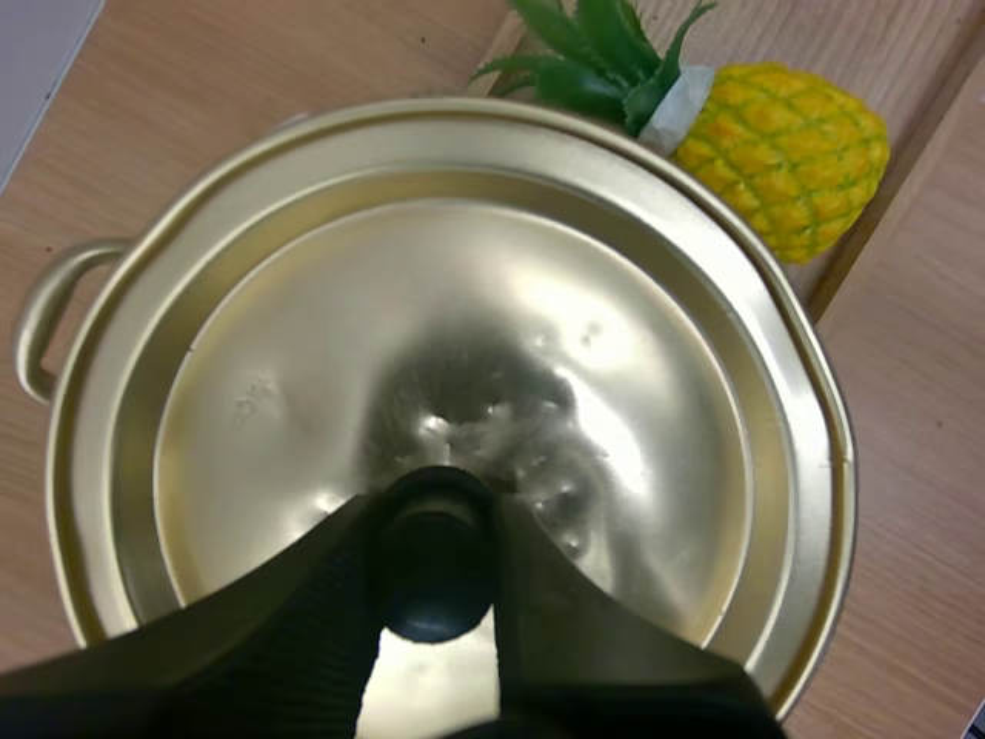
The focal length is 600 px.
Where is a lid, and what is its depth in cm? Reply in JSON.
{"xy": [477, 285], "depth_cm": 13.3}
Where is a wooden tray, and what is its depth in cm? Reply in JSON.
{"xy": [904, 54], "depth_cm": 22.7}
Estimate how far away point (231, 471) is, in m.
0.139
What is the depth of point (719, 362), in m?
0.130
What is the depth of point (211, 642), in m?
0.067
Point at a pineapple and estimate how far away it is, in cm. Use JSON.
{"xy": [791, 150], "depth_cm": 17.2}
